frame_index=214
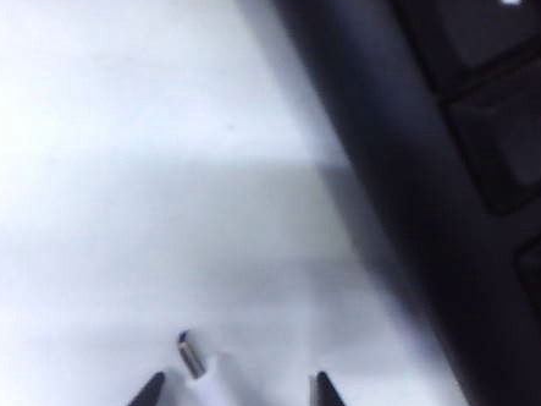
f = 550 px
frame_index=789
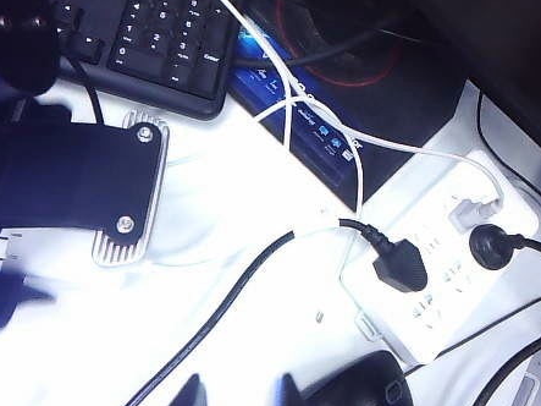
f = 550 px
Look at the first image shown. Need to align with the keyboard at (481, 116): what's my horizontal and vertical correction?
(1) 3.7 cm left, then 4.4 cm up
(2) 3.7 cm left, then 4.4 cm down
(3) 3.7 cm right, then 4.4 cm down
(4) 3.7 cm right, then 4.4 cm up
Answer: (4) 3.7 cm right, then 4.4 cm up
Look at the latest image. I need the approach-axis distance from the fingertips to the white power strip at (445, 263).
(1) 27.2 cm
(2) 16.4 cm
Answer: (1) 27.2 cm
